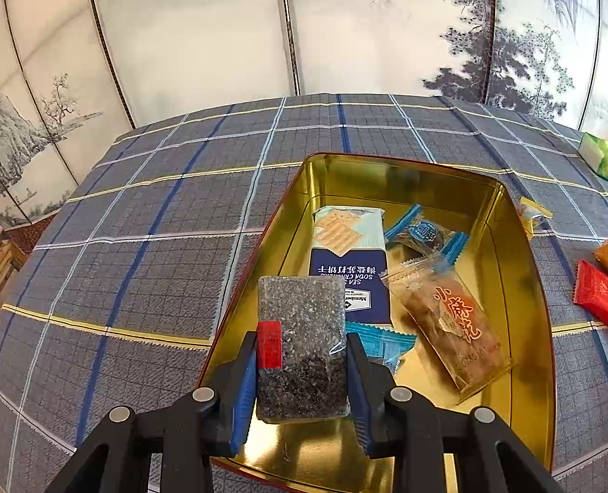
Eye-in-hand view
[request] From the camera, how far is the spot at [69, 239] (cm)?
[reply] 29.4
[request] From the camera, how far is the blue-wrapped sweet at [425, 230] (cm)?
[reply] 20.4
[request] From the camera, how far is the spot at [180, 52] (cm)?
[reply] 55.4
[request] From the camera, how far is the soda cracker pack at [346, 249] (cm)?
[reply] 20.5
[request] From the camera, how far is the dark speckled snack bar at [300, 318] (cm)?
[reply] 11.1
[request] From the camera, how far is the open gold-lined tin at [523, 249] (cm)?
[reply] 15.6
[request] If I'm looking through this camera, how far away is the blue packet at [378, 342] (cm)?
[reply] 14.6
[request] Is the spot at [143, 352] nearer than 10 cm to the camera or not?
[reply] no
